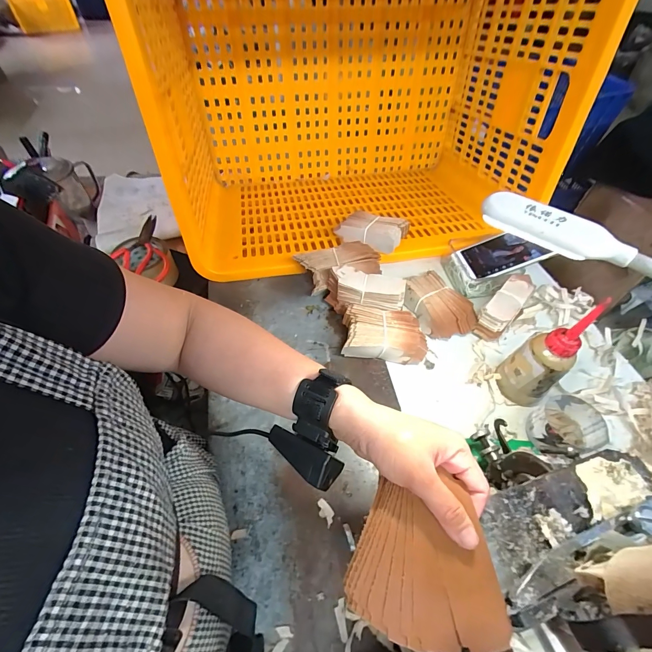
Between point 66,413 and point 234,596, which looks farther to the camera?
point 234,596

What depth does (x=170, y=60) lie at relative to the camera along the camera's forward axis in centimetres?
50.5

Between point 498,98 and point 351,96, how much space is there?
301mm

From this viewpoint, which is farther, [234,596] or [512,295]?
[512,295]

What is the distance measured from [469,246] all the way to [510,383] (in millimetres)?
259

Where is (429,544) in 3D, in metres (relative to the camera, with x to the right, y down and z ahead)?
(0.072, 0.153, 0.238)

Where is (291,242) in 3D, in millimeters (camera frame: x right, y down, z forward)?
(-64, -155, 633)

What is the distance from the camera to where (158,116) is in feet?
1.365

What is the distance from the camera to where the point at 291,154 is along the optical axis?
80.7 centimetres

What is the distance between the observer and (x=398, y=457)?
0.250 meters

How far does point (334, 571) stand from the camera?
35.6cm

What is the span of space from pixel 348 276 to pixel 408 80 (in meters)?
0.544

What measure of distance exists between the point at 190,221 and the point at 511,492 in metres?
0.516

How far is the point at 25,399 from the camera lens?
167 millimetres

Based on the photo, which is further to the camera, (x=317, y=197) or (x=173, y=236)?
(x=317, y=197)

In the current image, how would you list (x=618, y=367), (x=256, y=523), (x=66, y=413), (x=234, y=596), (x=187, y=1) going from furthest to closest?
(x=187, y=1)
(x=618, y=367)
(x=256, y=523)
(x=234, y=596)
(x=66, y=413)

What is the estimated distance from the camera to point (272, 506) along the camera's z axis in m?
0.393

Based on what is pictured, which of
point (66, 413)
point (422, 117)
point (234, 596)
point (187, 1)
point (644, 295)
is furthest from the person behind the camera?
point (644, 295)

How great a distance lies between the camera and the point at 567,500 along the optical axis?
27.4cm

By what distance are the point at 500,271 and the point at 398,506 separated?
43.6 cm

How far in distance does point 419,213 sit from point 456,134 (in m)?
0.268

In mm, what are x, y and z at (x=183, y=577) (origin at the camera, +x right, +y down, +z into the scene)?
(-103, 182, 246)

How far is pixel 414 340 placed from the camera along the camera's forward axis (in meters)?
0.483
